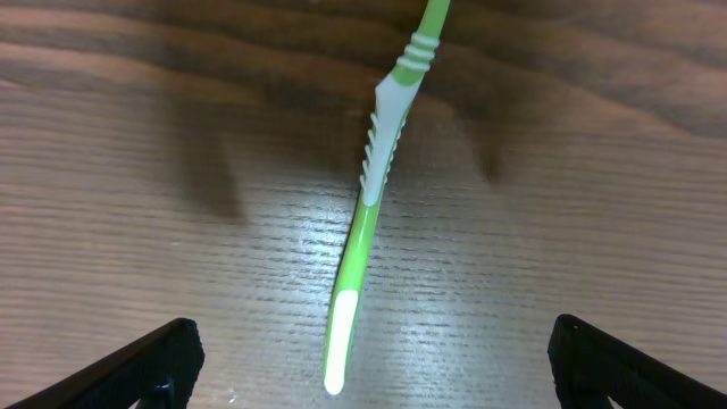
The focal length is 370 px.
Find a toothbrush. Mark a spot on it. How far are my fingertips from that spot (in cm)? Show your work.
Where the fingertips would meet: at (362, 336), depth ≈ 9.5 cm
Toothbrush: at (398, 89), depth ≈ 10.3 cm
Forward = object depth - fingertip depth = 10.3 - 9.5 = 0.8 cm
Right of the fingertips ≈ 1.0 cm
Down from the fingertips ≈ -6.6 cm
Distance = √(forward² + right² + down²) = √(0.8² + 1.0² + (-6.6)²) = 6.7 cm
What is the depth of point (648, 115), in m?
0.118
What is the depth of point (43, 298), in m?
0.137
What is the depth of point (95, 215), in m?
0.126
